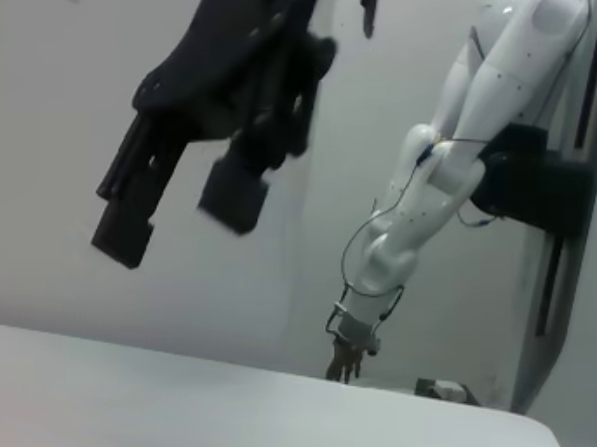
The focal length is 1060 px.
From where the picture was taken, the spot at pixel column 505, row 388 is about 218 cm away.
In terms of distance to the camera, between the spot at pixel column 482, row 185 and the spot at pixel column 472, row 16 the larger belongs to the spot at pixel column 472, row 16.
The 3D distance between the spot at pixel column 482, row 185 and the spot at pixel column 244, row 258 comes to 125 cm.
